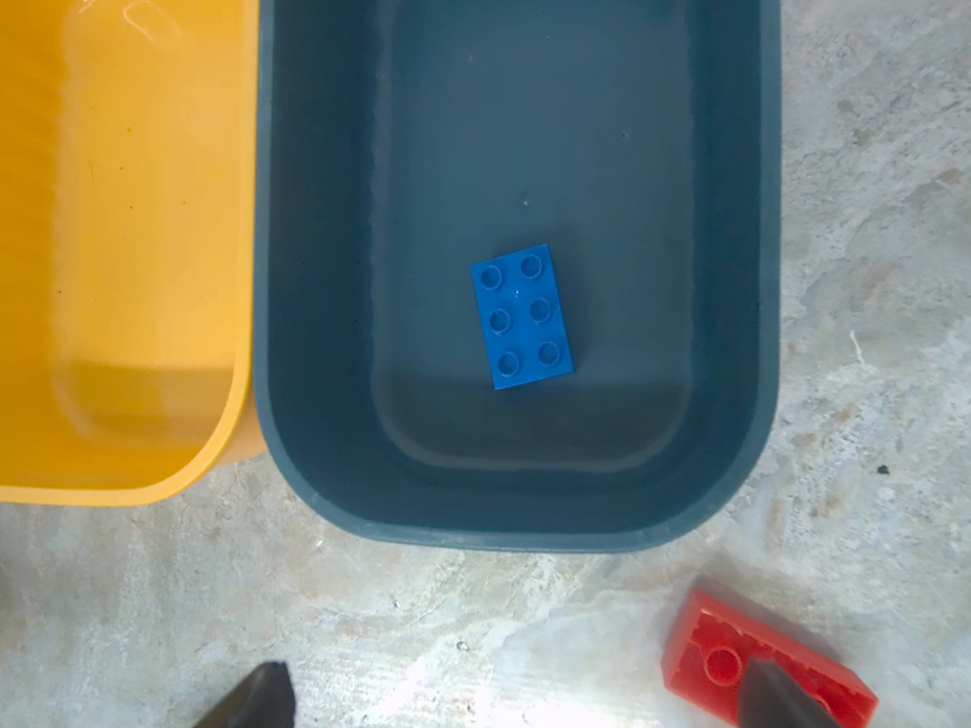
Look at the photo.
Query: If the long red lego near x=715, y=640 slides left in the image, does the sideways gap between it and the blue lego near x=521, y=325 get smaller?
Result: Yes
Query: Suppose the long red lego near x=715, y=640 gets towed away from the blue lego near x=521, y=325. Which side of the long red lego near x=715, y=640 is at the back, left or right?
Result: Left
